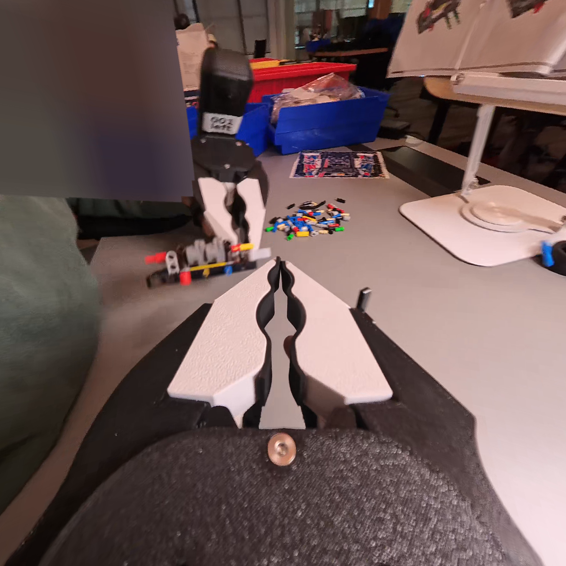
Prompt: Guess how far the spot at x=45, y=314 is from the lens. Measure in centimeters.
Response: 19.0 centimeters

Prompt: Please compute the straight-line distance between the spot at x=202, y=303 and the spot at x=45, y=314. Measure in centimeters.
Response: 12.9 centimeters

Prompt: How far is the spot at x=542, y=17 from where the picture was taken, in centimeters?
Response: 22.8 centimeters

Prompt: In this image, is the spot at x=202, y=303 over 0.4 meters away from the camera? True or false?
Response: False

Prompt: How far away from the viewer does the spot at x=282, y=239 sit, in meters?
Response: 0.355 meters

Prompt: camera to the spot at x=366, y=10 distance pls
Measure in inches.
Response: 185.5 inches

